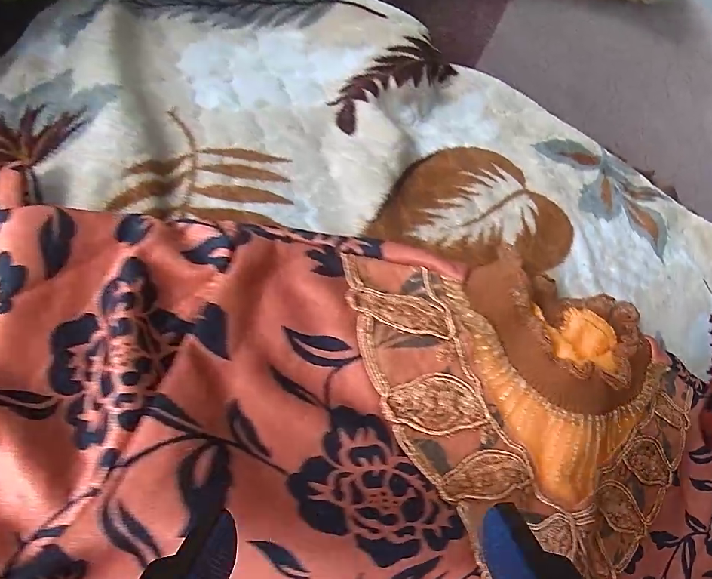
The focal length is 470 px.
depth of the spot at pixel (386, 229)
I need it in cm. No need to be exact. 25 cm.
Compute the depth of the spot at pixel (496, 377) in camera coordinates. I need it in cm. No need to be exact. 22 cm.
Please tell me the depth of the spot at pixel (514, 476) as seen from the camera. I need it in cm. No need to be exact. 19 cm.
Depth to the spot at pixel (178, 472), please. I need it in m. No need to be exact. 0.15 m.
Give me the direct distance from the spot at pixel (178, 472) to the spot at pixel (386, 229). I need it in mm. 158 mm.
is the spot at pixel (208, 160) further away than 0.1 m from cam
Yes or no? Yes.
